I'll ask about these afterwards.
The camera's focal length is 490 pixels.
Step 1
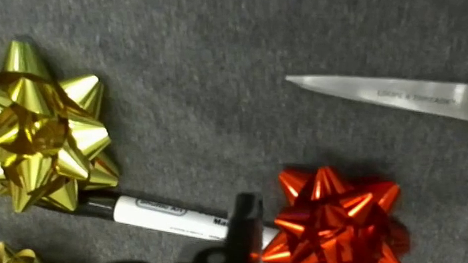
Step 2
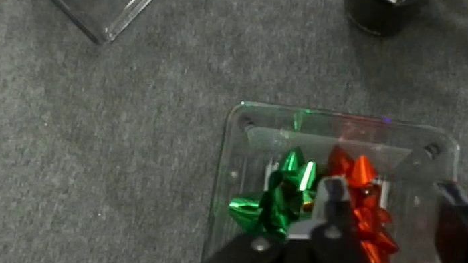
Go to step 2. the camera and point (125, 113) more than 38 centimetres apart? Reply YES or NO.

NO.

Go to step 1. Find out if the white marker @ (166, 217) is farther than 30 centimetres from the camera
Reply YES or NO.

NO.

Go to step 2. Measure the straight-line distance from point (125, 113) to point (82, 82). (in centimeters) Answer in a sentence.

The straight-line distance between point (125, 113) and point (82, 82) is 3.2 centimetres.

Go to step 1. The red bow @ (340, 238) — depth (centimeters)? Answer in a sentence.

The z-distance from the camera to the red bow @ (340, 238) is 19.0 centimetres.

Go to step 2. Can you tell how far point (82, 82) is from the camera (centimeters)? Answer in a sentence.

Point (82, 82) sits 30.9 centimetres from the camera.

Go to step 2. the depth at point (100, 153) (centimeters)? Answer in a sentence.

Seen from the camera, point (100, 153) lies at a depth of 29.8 centimetres.

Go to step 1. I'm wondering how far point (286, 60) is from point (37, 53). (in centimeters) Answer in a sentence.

The straight-line distance between point (37, 53) and point (286, 60) is 10.0 centimetres.

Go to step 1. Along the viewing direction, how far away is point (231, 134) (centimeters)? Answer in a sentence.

The camera sees point (231, 134) at a depth of 21.0 centimetres.

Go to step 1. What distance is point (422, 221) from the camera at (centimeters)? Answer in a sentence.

Seen from the camera, point (422, 221) lies at a depth of 20.9 centimetres.

